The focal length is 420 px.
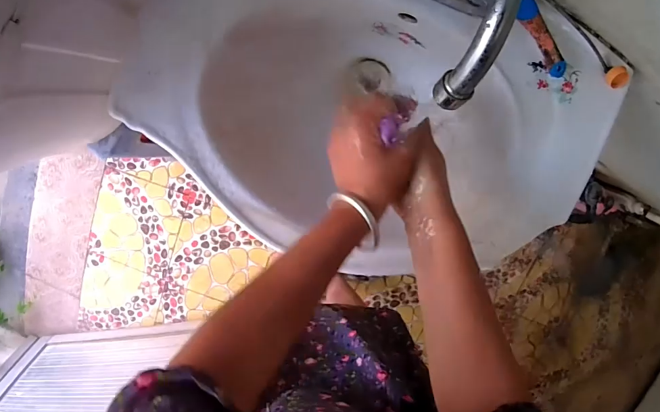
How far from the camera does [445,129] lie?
1.450 feet

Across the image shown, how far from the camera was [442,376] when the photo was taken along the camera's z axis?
1.186ft

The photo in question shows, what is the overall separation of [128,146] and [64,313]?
0.996 m

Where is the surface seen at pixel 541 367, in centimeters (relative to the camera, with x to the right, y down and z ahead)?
(91.7, 67.6, 152.8)

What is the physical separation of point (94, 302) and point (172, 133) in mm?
1126

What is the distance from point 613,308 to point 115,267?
1974 mm

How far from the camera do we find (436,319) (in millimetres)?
376

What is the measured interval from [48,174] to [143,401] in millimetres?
1223

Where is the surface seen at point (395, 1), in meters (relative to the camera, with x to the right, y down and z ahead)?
(0.073, -0.236, 0.431)

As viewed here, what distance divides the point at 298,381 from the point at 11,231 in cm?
126.7

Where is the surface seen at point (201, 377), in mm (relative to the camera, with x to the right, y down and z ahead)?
(-93, 121, 271)

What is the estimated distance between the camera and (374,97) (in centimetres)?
40.2

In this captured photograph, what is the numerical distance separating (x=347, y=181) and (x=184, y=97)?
0.221 meters

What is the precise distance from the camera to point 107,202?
3.943 feet

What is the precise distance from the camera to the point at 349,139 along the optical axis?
0.396 m

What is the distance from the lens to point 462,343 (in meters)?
0.354

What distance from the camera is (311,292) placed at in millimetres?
354

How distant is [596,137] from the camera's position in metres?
0.457
